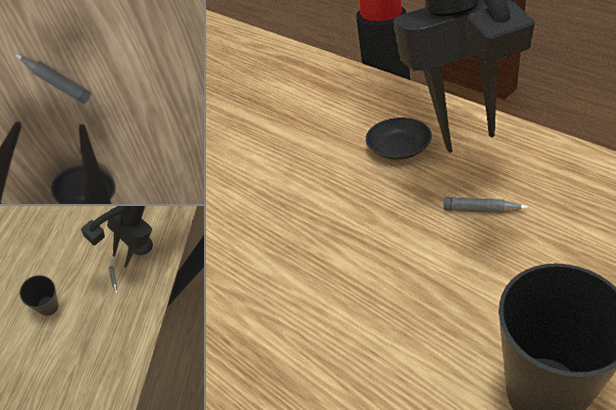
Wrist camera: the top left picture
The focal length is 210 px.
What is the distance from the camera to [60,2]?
195 millimetres

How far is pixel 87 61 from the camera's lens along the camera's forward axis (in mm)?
219

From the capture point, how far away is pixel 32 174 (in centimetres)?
26.2

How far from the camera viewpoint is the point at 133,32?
21.5 centimetres

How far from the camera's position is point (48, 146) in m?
0.249

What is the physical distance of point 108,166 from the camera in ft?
0.878

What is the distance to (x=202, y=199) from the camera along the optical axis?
322 millimetres
